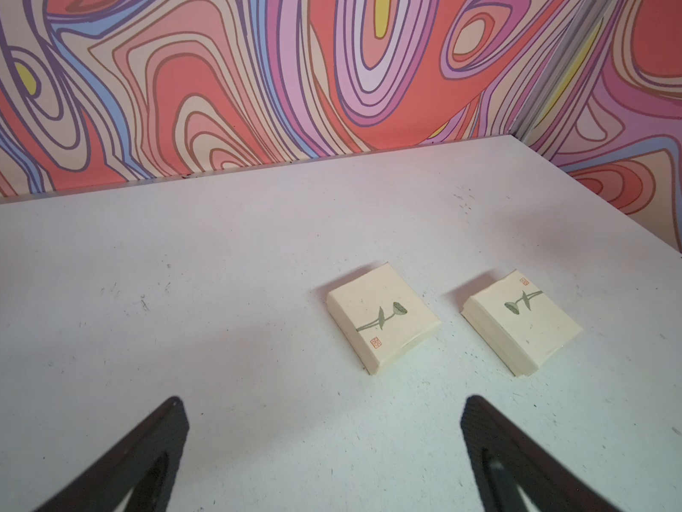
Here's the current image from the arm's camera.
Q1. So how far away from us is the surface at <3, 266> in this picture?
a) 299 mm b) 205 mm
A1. a) 299 mm

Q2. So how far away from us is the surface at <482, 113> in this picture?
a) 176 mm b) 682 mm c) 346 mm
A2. b) 682 mm

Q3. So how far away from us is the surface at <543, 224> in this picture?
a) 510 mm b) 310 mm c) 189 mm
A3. a) 510 mm

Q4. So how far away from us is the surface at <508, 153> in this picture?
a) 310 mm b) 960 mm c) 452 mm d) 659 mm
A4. d) 659 mm

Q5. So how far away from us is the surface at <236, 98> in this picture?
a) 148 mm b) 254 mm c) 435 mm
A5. c) 435 mm

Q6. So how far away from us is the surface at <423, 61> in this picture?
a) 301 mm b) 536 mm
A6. b) 536 mm

